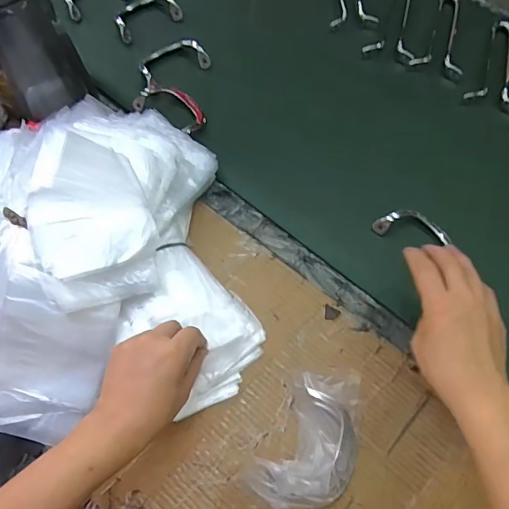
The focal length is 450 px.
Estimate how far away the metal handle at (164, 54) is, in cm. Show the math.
Edge pixels: (139, 72), (207, 51)
Real size ≈ 9.9 cm
Apparent size = √((207 - 139)² + (72 - 51)²) = 71 px
Distance from the camera = focal length × real size / apparent size = 450 × 9.9 / 71 = 62.7 cm
